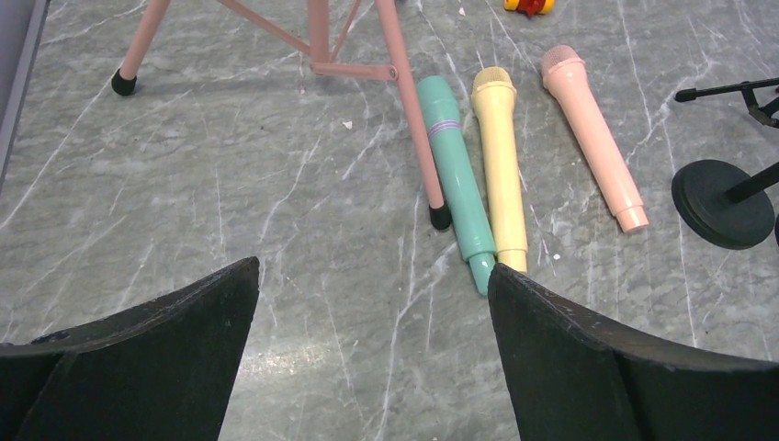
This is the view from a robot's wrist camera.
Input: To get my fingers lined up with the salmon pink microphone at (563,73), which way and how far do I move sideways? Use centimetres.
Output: 20.5 right
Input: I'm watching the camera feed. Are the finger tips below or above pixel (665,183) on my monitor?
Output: below
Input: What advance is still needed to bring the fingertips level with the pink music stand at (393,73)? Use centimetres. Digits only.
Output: 21.1
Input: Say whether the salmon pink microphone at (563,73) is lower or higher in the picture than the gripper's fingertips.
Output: higher
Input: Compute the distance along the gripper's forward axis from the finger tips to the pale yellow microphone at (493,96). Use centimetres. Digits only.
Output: 29.3
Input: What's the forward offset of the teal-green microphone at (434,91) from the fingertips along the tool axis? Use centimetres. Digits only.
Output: 29.0
